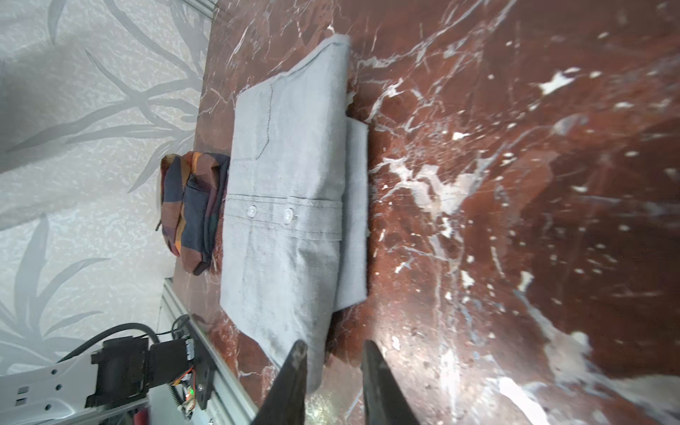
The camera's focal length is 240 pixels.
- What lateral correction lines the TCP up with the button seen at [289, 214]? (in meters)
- left: 0.03 m
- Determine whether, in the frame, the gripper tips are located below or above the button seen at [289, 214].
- below
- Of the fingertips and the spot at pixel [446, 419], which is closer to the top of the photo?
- the fingertips
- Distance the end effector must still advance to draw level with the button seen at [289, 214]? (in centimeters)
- 12 cm
